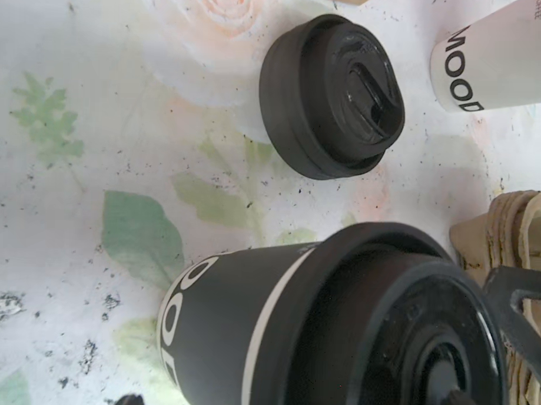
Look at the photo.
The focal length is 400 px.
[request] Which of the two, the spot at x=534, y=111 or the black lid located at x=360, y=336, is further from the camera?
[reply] the spot at x=534, y=111
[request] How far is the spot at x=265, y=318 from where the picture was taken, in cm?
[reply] 9.9 cm
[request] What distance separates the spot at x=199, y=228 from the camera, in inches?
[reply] 7.9 in
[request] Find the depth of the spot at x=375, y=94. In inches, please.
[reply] 9.2 in
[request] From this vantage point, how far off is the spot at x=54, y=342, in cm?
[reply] 16.3 cm
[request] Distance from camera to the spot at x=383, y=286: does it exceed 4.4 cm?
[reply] yes
